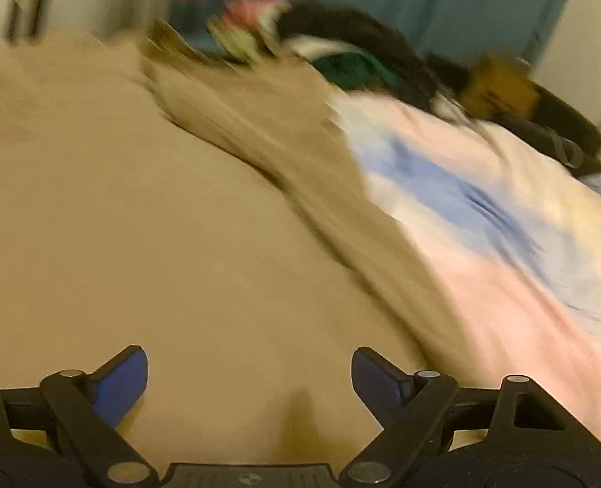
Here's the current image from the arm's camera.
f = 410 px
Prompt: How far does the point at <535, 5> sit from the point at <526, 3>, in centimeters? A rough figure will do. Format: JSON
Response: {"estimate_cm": 6}

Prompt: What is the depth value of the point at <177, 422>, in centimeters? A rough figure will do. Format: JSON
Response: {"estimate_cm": 17}

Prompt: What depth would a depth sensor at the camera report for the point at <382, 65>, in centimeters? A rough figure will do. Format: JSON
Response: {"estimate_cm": 116}

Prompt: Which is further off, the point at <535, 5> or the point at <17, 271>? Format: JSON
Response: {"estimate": "point at <535, 5>"}

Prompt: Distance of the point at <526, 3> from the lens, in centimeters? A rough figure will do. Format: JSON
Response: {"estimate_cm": 143}

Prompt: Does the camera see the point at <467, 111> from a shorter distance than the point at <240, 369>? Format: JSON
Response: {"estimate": false}

